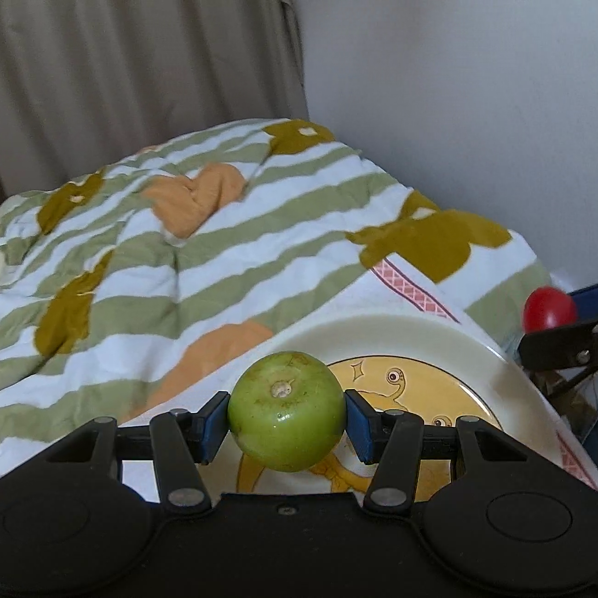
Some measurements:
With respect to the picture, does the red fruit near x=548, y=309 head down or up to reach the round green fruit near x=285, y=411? down
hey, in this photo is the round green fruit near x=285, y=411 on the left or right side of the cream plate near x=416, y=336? left
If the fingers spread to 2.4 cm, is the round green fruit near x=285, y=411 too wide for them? yes
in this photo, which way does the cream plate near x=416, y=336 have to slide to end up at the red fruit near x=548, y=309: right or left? right
